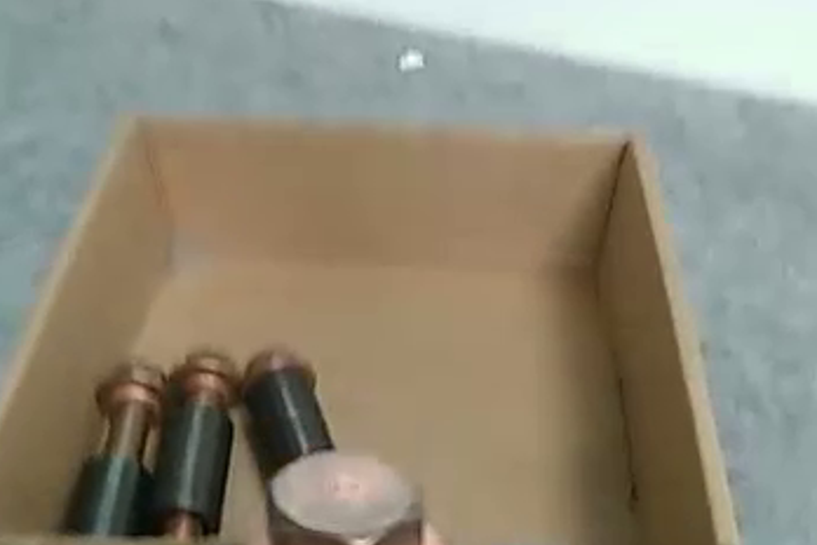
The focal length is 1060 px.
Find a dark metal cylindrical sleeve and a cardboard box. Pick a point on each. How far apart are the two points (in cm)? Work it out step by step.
Dark metal cylindrical sleeve: pixel (198, 426), depth ≈ 26.8 cm
Cardboard box: pixel (475, 285), depth ≈ 33.6 cm
Offset in the image plane ≈ 8.7 cm
Depth offset = 33.6 - 26.8 = 6.8 cm
Straight-line distance = √(offset in the image plane² + depth offset²) = √(8.7² + 6.8²) = 11.0 cm
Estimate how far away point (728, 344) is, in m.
0.322
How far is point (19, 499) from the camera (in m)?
0.233
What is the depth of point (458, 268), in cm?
34.2
